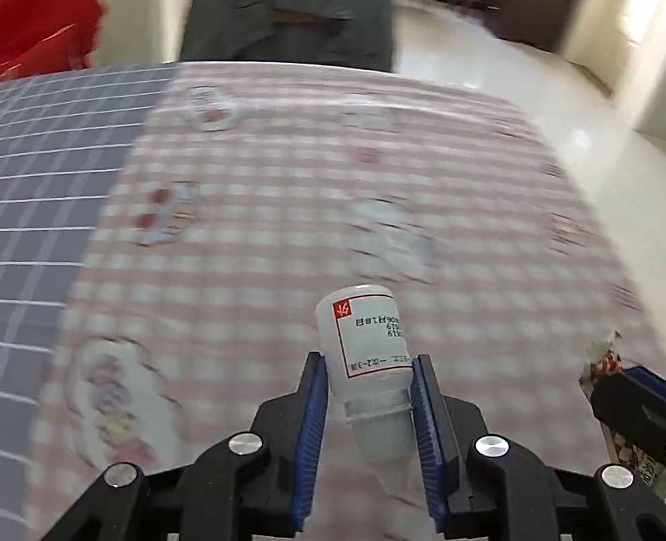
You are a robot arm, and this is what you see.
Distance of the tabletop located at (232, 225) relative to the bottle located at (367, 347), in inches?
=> Approx. 7.7 inches
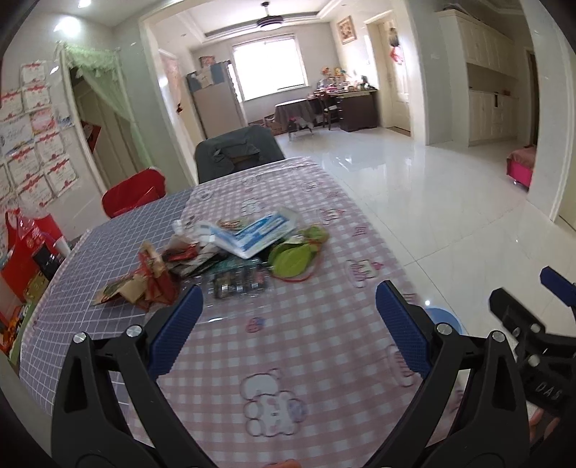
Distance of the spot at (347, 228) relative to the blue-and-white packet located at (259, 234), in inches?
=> Approx. 6.1 inches
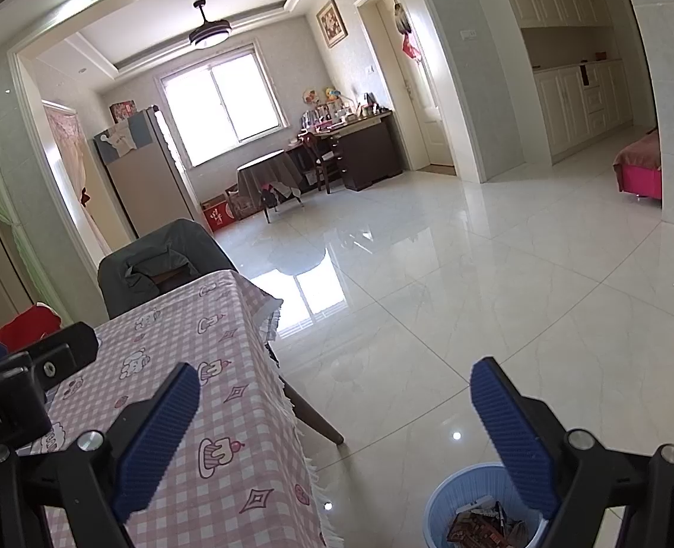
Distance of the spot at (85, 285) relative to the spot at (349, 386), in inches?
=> Approx. 78.7 inches
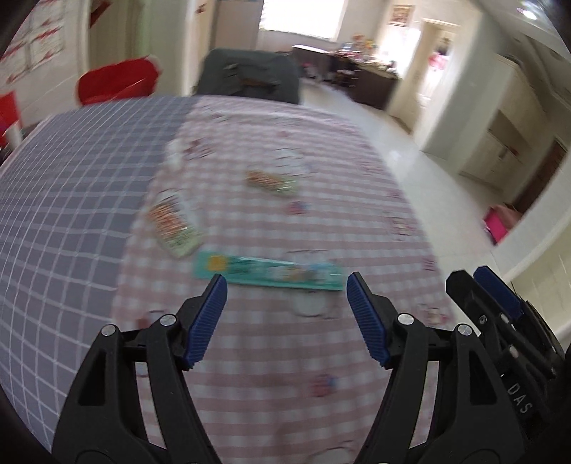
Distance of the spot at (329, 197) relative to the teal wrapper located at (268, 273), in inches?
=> Approx. 6.1 inches
